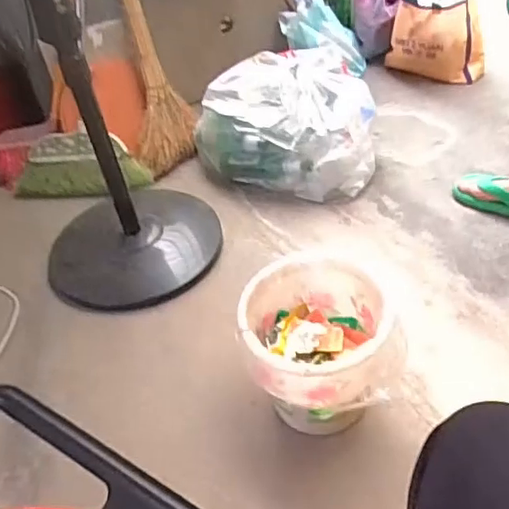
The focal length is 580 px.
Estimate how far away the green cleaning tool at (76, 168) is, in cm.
155.3
